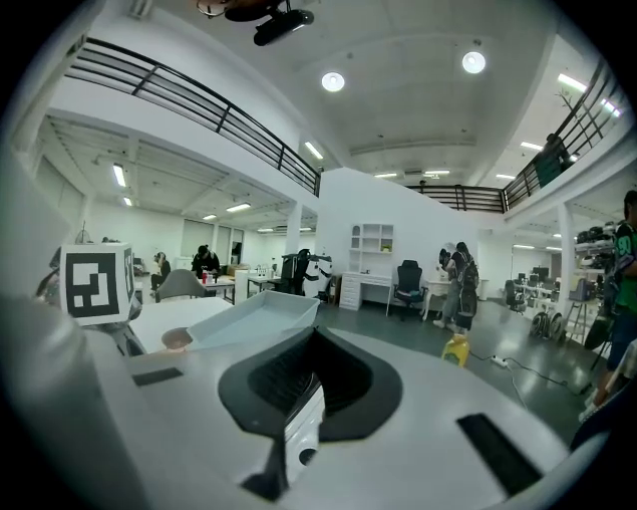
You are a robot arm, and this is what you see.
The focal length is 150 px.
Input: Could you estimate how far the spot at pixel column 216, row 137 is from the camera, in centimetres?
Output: 177.4 cm.
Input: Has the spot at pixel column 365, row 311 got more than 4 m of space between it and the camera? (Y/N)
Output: N.
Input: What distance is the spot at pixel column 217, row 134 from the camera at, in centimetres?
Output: 176.8 cm.
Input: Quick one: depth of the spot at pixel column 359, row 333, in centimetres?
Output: 203.4 cm.
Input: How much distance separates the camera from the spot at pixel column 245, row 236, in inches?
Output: 237.3 in.
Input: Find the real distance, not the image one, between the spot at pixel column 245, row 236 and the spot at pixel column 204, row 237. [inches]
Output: 72.7 in.
